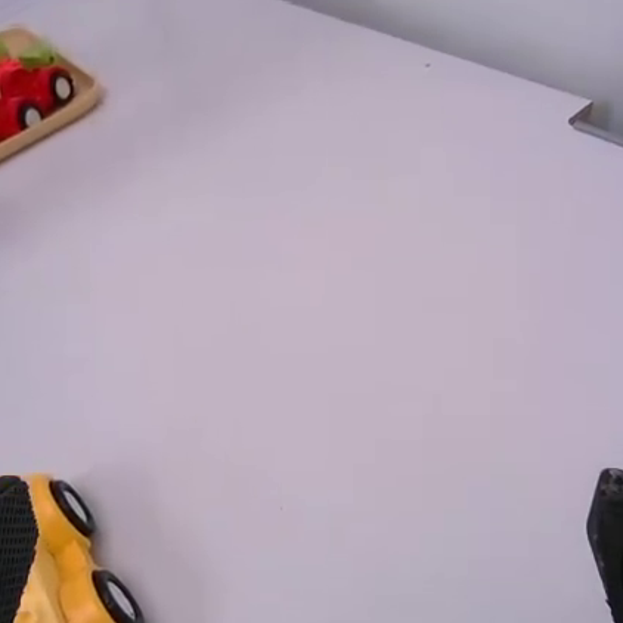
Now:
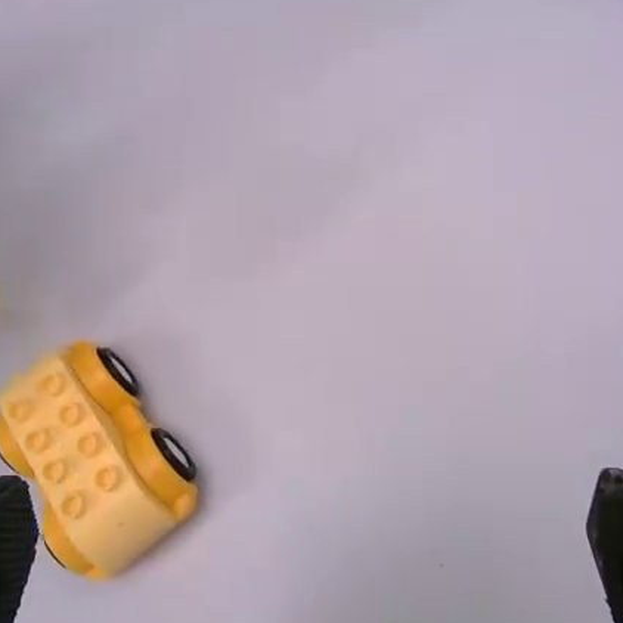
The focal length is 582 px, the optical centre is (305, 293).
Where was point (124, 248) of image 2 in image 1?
[101, 383]
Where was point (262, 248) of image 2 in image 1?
[238, 376]
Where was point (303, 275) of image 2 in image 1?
[279, 400]
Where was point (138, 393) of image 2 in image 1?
[91, 533]
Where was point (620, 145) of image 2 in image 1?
[603, 255]
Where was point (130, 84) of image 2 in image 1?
[127, 237]
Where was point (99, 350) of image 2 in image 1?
[52, 483]
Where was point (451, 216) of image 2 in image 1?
[433, 333]
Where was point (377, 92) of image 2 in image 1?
[356, 227]
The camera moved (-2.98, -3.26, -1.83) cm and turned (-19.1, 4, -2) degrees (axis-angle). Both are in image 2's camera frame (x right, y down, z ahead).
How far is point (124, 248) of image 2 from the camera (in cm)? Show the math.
Match in image 1: (101, 383)
Lens distortion: small
Corrected for the turn = (101, 383) rotated by (19.1, -4, 2) degrees = (53, 179)
Disparity in x = 53 - 124 = -71 px
Pixels from centre = 53 - 305 = -252 px
Depth = (focal length * move right - pixels from centre * move ahead) / disparity = (582 * (-2.98) - (-252) * (-1.83)) / (-71) = (-1734.36 - 461.16) / (-71) = -2195.52 / (-71) = 30.9 cm
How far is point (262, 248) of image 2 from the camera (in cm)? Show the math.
Match in image 1: (238, 376)
Lens distortion: small
Corrected for the turn = (238, 376) rotated by (19.1, -4, 2) degrees = (196, 177)
Disparity in y = 177 - 248 = -71 px
Pixels from centre = 177 - 293 = -116 px
Depth = (focal length * move down - pixels from centre * move ahead) / disparity = (582 * (-3.26) - (-116) * (-1.83)) / (-71) = (-1897.32 - 212.28) / (-71) = -2109.6 / (-71) = 29.7 cm
